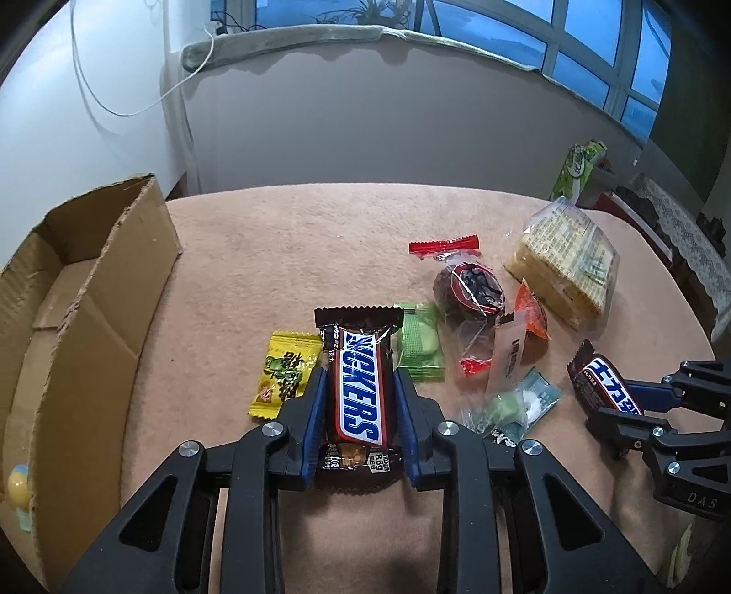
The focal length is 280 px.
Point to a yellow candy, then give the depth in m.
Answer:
[286,373], 0.122 m

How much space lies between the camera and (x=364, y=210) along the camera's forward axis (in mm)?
216

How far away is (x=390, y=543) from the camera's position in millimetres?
82

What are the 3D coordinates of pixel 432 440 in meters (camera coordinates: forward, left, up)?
(0.075, -0.022, -0.041)

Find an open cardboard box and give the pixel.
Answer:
[92, 293]

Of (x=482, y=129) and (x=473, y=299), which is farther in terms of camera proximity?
(x=482, y=129)

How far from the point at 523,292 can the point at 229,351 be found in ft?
0.54

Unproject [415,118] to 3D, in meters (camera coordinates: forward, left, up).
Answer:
(0.543, -0.131, 0.430)

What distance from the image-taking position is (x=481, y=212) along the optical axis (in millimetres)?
232

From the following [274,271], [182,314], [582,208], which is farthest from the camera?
[582,208]

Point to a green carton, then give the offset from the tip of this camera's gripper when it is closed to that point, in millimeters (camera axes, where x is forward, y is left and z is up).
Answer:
[576,169], offset (481, -681, 453)

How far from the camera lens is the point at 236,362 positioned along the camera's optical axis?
0.13 metres

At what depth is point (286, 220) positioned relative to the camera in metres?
0.20

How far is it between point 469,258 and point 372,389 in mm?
94

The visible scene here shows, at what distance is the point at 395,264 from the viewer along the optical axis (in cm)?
18.0

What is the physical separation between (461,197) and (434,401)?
21.6cm

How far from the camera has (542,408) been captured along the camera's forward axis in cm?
11.7

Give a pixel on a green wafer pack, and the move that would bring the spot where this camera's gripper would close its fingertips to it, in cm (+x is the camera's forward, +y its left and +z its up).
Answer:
(421, 343), offset (1.0, -3.2, 1.4)

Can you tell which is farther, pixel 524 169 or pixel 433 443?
pixel 524 169

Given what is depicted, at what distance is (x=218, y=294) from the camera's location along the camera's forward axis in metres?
0.15

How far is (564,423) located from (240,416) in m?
0.17
